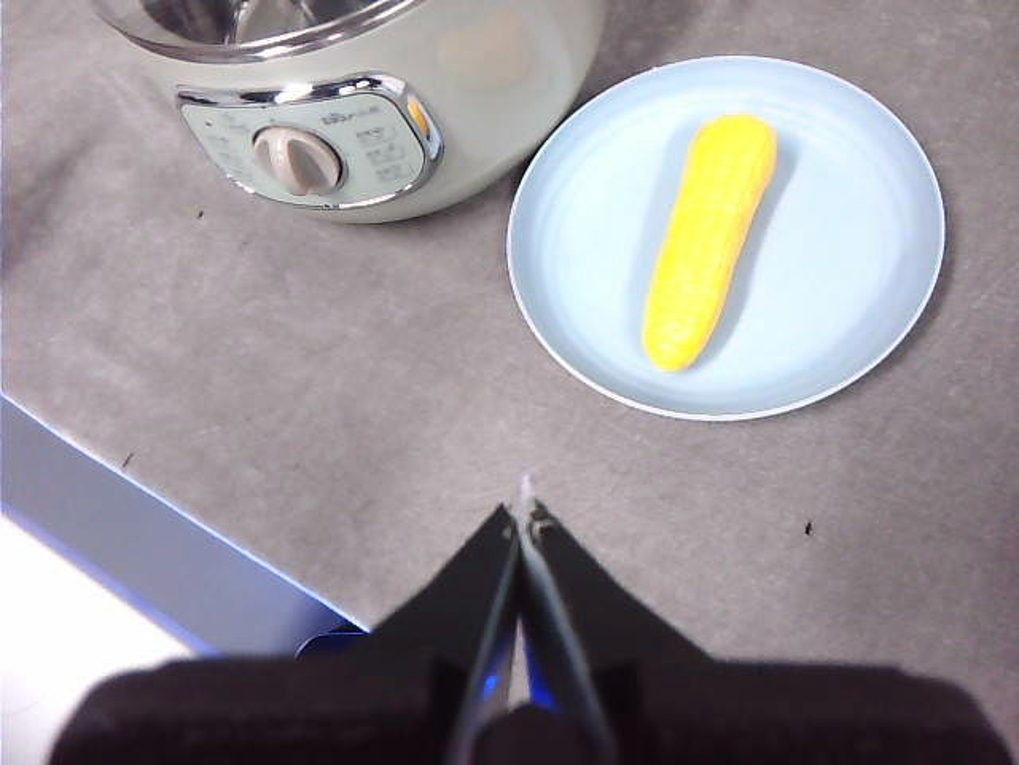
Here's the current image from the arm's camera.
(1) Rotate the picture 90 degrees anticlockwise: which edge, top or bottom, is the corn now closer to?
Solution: top
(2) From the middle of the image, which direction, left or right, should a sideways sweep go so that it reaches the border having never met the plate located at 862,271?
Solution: left
